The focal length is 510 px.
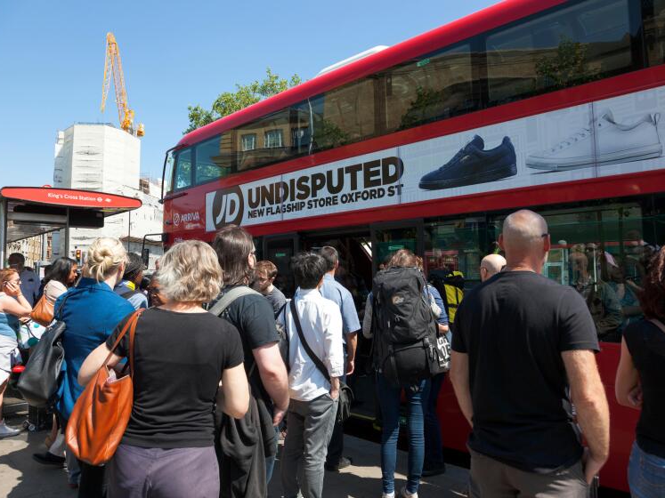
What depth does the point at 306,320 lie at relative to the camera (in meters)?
3.40

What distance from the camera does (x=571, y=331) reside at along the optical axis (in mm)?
1982

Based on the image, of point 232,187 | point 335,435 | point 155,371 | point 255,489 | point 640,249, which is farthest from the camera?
point 232,187

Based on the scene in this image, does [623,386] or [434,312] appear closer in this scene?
[623,386]

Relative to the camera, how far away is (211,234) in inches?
319

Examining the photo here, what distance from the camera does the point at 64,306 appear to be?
3.20 metres

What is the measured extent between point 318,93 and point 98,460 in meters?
5.52

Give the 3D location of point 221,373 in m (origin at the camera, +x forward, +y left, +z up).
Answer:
(2.17, 0.48, -0.53)

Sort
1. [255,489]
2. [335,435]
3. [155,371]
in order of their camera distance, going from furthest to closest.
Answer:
[335,435]
[255,489]
[155,371]

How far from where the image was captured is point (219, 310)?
250 centimetres

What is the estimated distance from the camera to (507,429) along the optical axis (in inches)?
82.8

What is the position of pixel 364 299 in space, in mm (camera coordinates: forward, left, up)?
(7644, -476, -751)

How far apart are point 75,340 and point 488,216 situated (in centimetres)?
355

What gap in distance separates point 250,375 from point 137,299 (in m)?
2.40

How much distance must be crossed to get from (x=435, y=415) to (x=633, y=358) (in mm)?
2583

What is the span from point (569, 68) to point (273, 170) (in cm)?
394

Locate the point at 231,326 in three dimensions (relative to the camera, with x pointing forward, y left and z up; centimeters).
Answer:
(220, 44, -34)

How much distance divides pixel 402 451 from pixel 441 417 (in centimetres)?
58

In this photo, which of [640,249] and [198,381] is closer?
[198,381]

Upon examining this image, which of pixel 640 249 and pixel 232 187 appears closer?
pixel 640 249

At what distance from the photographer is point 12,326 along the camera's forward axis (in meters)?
5.52

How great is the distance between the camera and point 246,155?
763 cm

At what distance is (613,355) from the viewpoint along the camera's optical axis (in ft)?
12.6
